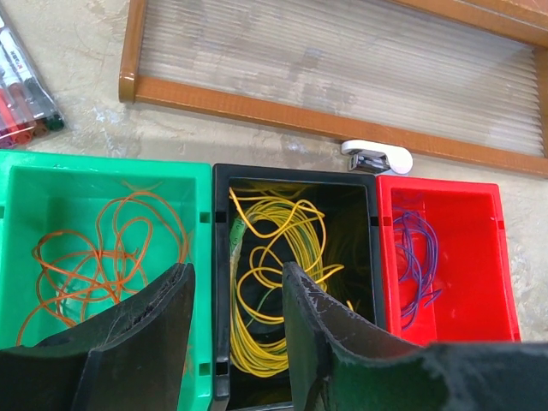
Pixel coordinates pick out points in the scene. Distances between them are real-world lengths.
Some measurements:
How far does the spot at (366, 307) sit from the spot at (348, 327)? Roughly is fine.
approximately 19 centimeters
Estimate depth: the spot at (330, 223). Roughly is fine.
approximately 30 centimeters
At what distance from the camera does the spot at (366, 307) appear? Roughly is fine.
approximately 26 centimeters
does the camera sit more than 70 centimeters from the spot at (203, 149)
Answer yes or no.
no
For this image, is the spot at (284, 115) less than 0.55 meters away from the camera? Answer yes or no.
yes
